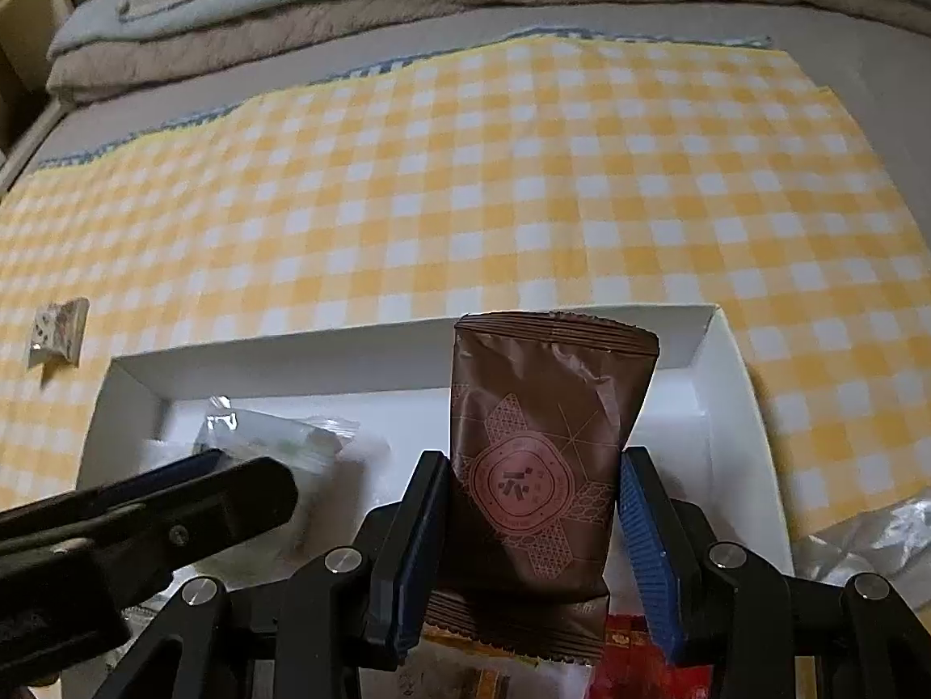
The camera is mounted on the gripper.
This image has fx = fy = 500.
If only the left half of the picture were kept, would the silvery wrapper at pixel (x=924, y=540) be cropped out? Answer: yes
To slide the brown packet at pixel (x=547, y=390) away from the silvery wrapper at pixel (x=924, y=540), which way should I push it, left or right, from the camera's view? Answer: left
